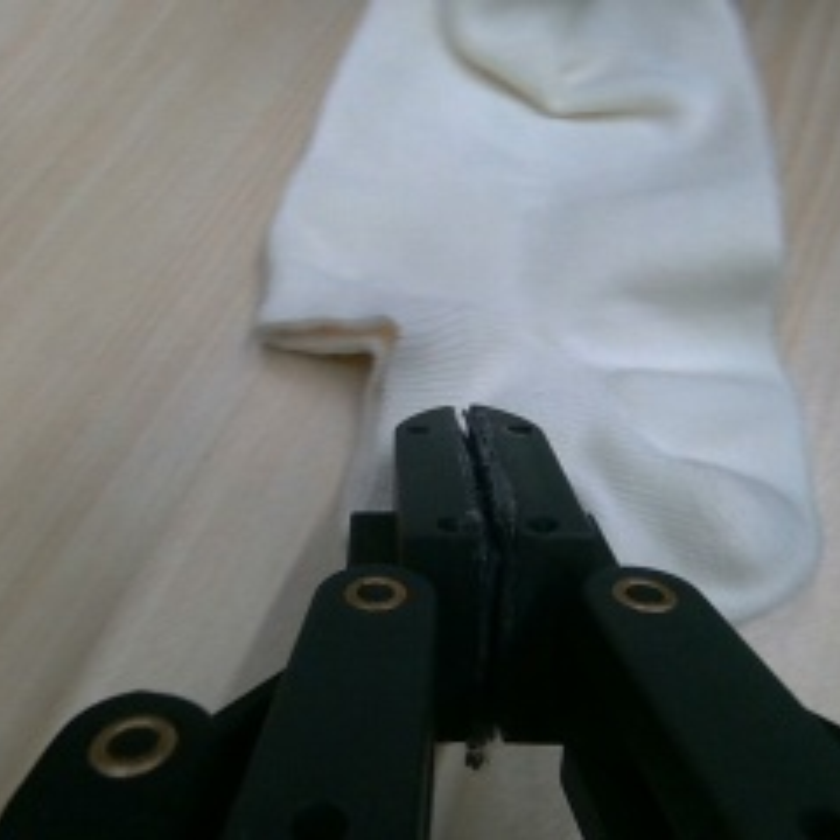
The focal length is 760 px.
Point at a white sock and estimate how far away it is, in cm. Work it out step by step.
Pixel: (526, 232)
Edge pixels: (264, 309), (771, 309)
Apparent span = 771 - 264 = 507 px
Real span ≈ 8.8 cm
Depth = focal length * real span / apparent span = 760 * 8.8 / 507 = 13.2 cm
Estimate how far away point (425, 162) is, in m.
0.145
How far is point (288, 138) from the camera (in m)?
0.153
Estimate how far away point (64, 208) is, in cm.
14.3
